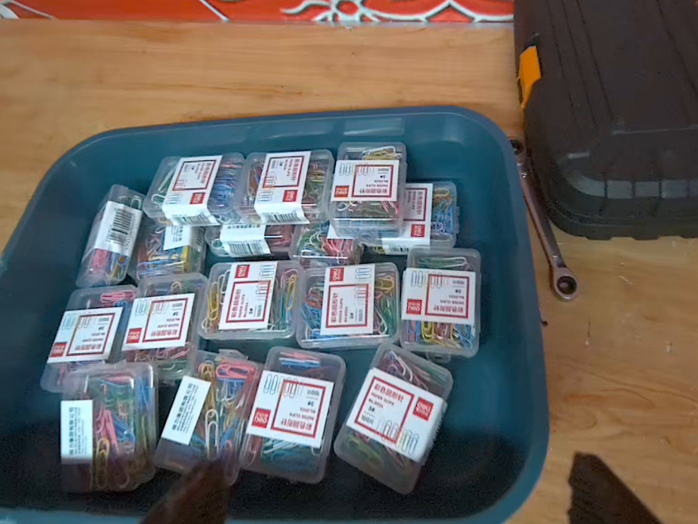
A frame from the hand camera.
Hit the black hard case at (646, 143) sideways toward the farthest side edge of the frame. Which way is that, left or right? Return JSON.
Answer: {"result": "left"}
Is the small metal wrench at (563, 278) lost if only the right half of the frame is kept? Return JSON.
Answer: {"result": "no"}
